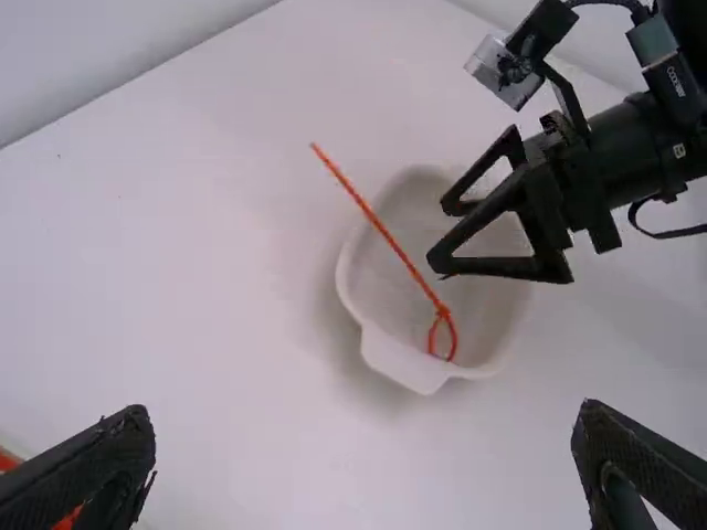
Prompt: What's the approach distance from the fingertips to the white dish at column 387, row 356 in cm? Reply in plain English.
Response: Still 15.2 cm.

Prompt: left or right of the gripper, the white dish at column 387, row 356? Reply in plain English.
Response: Hmm, right.

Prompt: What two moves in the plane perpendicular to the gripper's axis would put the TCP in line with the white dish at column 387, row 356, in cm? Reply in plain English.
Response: Shift 1.5 cm right and 9.8 cm down.

